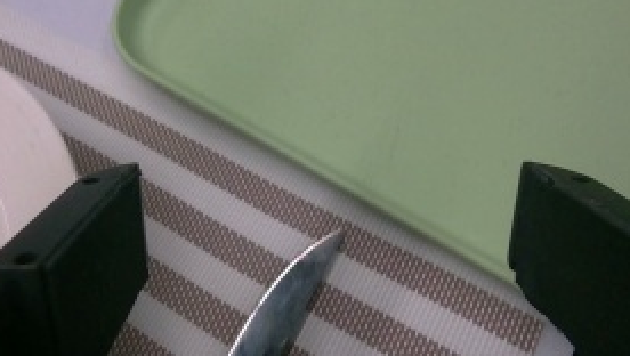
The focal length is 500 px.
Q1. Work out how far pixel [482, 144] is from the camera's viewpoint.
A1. 0.191 metres.

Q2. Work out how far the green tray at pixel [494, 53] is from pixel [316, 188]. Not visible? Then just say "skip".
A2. 0.093 metres.

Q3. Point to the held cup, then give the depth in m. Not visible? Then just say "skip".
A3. skip

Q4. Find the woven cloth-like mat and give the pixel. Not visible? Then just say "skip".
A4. [377, 338]

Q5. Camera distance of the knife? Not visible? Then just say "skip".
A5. 0.168 metres.

